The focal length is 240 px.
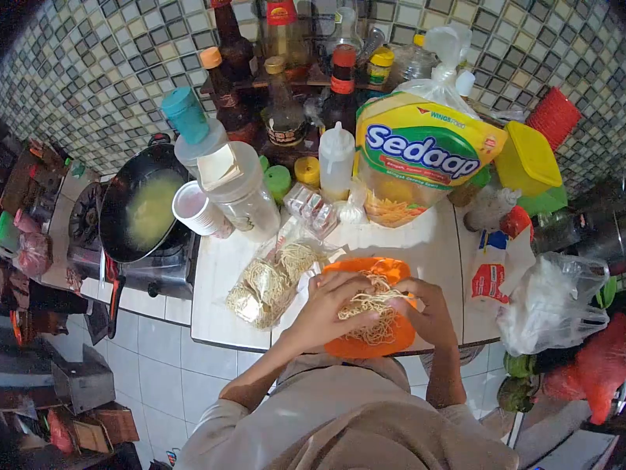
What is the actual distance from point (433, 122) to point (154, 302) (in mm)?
869

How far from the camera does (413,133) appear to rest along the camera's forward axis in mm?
273

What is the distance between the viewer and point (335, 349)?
15.60 inches

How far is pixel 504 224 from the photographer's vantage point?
42.4cm

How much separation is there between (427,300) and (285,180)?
1.025ft

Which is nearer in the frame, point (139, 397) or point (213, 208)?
point (213, 208)

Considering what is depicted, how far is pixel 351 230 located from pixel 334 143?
207 millimetres

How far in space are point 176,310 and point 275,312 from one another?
17.52 inches

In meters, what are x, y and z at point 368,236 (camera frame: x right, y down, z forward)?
(0.115, 0.003, 0.488)

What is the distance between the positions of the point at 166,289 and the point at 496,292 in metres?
0.79

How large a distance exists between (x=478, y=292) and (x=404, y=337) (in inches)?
7.37

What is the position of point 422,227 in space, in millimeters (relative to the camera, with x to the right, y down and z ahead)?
(236, -17, 481)

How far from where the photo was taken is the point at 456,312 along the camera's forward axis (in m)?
0.43

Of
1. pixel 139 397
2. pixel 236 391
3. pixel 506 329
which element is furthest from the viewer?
pixel 139 397

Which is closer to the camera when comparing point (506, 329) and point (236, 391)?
point (236, 391)

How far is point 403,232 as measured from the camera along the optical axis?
1.584 feet

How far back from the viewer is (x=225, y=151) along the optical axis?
0.943 feet

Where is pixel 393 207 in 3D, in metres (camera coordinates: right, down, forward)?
(0.139, -0.048, 0.402)

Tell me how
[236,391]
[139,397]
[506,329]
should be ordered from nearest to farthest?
[236,391] < [506,329] < [139,397]

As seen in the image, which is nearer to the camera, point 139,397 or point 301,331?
point 301,331

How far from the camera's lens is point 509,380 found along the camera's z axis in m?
0.95

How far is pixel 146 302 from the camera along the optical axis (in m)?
0.66

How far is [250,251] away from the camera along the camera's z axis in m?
0.49
